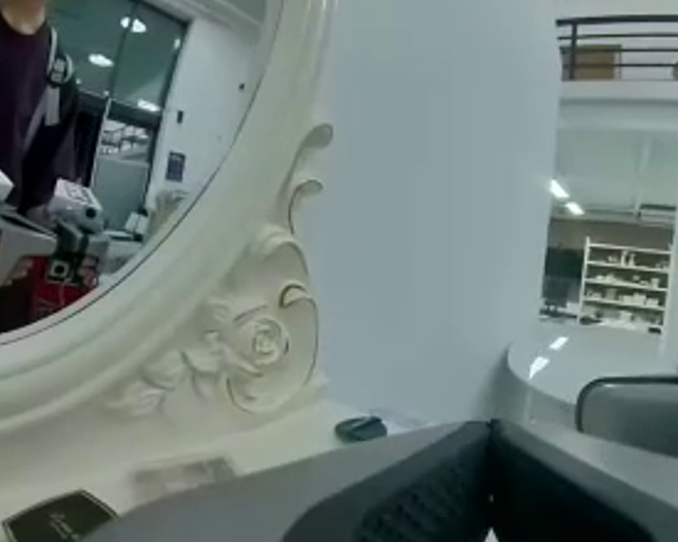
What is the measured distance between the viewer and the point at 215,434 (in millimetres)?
365

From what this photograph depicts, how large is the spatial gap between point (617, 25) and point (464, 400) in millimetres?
4236

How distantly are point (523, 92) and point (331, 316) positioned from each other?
1013 millimetres

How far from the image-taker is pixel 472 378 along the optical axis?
956 millimetres

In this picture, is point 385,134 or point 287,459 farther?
point 385,134

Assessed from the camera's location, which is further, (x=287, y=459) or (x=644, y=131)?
(x=644, y=131)

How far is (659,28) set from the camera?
2409 millimetres

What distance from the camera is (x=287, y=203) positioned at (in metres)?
0.39

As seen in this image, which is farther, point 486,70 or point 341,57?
point 486,70

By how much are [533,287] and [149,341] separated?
146.1 centimetres

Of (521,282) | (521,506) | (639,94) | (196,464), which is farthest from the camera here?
(639,94)

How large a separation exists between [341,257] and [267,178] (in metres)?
0.18

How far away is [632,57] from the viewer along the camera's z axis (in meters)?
2.63

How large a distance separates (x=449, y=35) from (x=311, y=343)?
0.60 meters

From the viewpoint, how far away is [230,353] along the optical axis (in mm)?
367

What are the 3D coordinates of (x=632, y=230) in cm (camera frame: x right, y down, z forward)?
(349.9, -47.3, 356.8)

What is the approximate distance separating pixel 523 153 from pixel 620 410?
1229mm

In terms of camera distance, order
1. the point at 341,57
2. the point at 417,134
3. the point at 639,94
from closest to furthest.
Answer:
the point at 341,57
the point at 417,134
the point at 639,94

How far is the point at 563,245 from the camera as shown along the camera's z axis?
4.21m

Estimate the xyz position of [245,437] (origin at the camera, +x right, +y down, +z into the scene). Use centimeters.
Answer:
(-9.9, 16.2, 37.9)

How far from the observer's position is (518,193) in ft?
3.64

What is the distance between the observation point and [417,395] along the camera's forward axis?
73.1 centimetres

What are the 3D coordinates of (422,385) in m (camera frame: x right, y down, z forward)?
(0.159, 0.235, 0.739)
